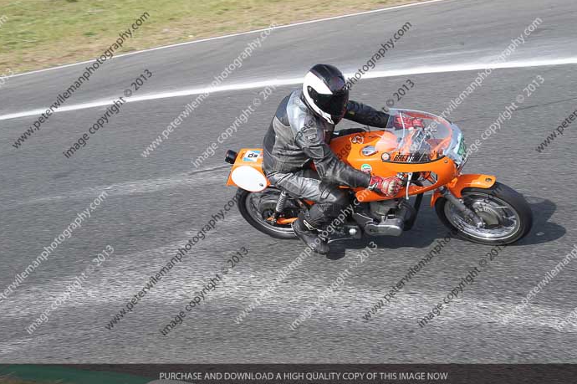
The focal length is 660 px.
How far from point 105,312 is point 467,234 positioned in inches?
143

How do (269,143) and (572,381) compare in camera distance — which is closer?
(572,381)

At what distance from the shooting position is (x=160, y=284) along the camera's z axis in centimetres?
677

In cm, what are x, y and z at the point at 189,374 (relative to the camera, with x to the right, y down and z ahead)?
(-81, 149, 538)

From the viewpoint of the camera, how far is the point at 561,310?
5.50 metres

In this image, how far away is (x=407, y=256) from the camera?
6560 millimetres

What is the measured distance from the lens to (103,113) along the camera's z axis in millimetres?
11752

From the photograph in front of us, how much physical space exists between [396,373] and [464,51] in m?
8.43

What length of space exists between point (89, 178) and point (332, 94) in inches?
187

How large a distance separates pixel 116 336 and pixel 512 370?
3449 millimetres

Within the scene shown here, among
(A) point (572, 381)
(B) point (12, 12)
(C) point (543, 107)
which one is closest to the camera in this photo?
(A) point (572, 381)

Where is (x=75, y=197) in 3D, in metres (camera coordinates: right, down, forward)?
(-2.86, 0.07, 8.93)

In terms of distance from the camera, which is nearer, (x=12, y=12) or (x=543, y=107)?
(x=543, y=107)

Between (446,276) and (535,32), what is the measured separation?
8137mm

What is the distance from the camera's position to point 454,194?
20.6ft

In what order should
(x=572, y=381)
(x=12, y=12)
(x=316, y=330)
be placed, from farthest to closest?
(x=12, y=12) > (x=316, y=330) > (x=572, y=381)

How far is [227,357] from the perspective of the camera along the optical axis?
5554 mm

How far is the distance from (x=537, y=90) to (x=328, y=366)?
660 centimetres

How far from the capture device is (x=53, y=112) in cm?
1217

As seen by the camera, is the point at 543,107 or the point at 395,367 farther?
the point at 543,107

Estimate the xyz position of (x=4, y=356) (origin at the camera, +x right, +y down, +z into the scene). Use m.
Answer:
(-2.54, 1.48, 5.95)

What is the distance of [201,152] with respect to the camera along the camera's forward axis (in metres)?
9.64

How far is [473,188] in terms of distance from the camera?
6.17 m
